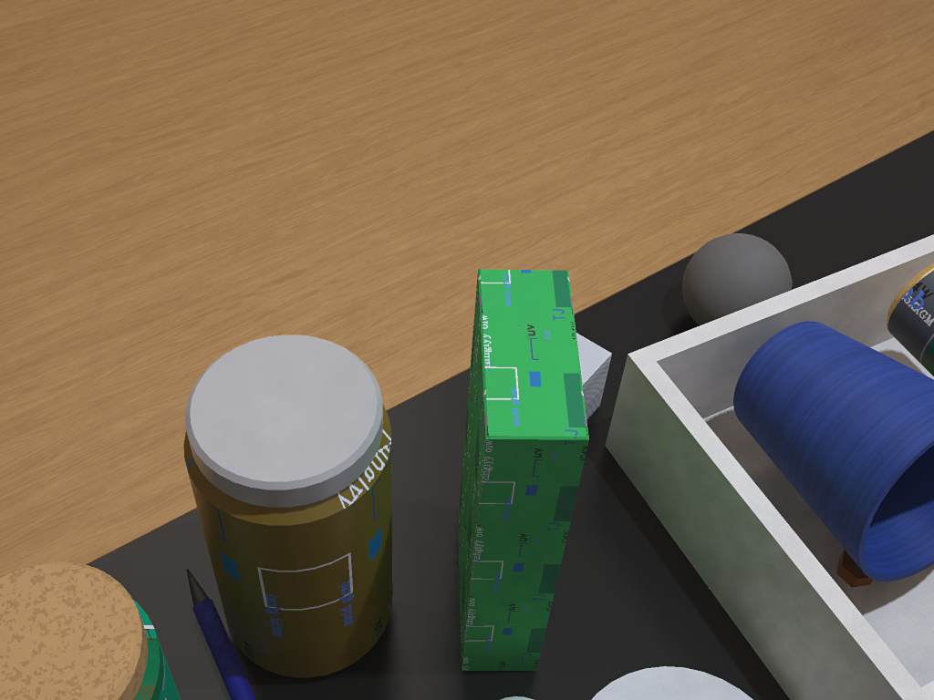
**Tell me if the jar @ (295,500) is beyond 0.17 m from the camera.
1. No
2. Yes**
2.

**At what distance from the camera does the cup @ (848,441) appear?
1. 0.961 m
2. 0.222 m
3. 0.461 m**
3.

**For this image, determine the depth of the ball @ (732,276).
1. 0.971 m
2. 0.587 m
3. 0.354 m
4. 0.214 m**
2.

**Give the depth of the box @ (518,464) relative to the camera.
1. 2.286 m
2. 0.674 m
3. 1.242 m
4. 0.366 m**
4.

**Next, the distance between the cup @ (848,441) and the jar @ (295,500).
1. 0.334 m
2. 0.238 m**
2.

**When you look at this picture and think about how far things are from the camera, which would you say is nearer, the surface at (73,147) or the surface at (845,324)?
1. the surface at (845,324)
2. the surface at (73,147)**
1.

**Estimate the real-world distance between the surface at (845,324) and the ball @ (732,276).
1. 0.066 m
2. 0.033 m**
1.

